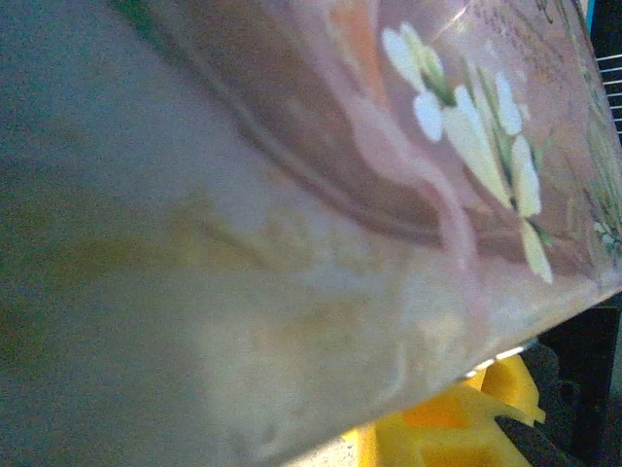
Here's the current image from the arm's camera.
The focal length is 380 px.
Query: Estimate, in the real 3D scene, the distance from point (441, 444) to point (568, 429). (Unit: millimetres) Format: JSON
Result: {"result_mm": 86}
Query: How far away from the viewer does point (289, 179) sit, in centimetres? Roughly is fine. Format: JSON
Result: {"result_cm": 5}
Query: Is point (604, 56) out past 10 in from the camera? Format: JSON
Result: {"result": true}
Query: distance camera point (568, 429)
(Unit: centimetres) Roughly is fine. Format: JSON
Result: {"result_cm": 11}
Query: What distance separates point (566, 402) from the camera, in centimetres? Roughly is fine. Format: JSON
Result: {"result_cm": 12}
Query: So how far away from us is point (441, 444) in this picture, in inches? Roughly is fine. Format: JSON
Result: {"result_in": 2}
